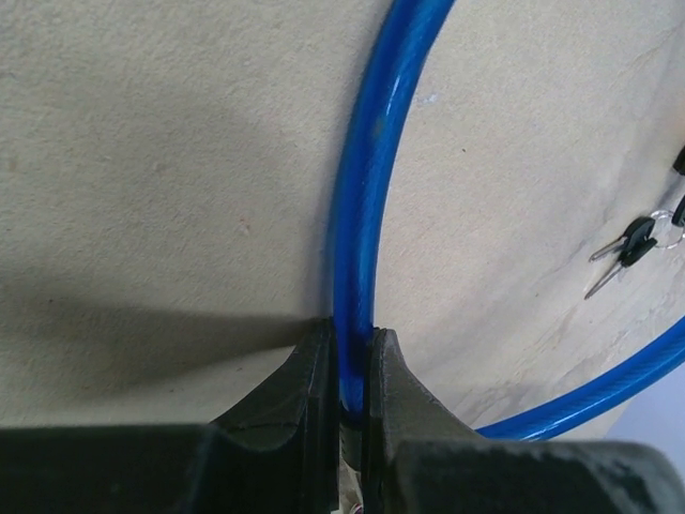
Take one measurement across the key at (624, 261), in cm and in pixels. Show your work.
Physical size ≈ 4.4 cm
Edges: (594, 285), (654, 238)
Size in the image = √((654 - 594)² + (285 - 238)²) = 76 px
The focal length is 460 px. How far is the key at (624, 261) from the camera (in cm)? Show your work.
Depth = focal length × physical size / size in the image = 460 × 4.4 / 76 = 26.6 cm
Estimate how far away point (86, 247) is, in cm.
9.4
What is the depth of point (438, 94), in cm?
12.9
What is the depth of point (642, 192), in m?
0.256
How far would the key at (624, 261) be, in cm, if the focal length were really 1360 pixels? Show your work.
Depth = focal length × physical size / size in the image = 1360 × 4.4 / 76 = 78.7 cm
